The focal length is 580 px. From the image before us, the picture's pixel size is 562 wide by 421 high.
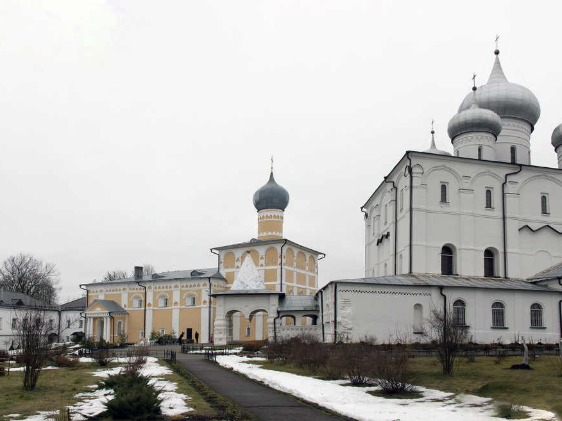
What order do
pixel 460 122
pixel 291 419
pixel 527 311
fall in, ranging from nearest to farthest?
1. pixel 291 419
2. pixel 527 311
3. pixel 460 122

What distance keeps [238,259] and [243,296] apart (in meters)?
10.5

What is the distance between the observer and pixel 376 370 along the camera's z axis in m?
11.4

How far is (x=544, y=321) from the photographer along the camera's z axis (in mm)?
24515

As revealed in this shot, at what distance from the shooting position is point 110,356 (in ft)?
67.5

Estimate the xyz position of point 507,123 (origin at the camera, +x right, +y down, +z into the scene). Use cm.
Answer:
(1247, -479, 3124)

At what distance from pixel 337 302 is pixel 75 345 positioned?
1749cm

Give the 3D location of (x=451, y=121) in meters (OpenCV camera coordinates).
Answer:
(9.10, -4.76, 30.42)

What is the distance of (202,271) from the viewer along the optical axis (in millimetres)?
43276

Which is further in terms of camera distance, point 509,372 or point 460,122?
point 460,122

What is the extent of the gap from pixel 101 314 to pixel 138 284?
342cm

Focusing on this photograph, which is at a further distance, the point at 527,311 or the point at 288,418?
the point at 527,311

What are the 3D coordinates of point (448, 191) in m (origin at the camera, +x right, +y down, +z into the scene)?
(8.03, -0.92, 27.38)

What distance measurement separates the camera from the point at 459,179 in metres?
27.6

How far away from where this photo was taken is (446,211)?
1069 inches

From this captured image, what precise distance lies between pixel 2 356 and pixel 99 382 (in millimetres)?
10992

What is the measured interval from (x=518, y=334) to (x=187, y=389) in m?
17.1

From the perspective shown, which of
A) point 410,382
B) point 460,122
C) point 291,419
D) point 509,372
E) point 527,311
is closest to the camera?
point 291,419

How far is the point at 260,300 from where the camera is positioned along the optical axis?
30.4 metres

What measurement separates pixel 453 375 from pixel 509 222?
53.8 ft

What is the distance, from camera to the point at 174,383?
13.3 metres

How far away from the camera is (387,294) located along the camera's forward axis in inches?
931
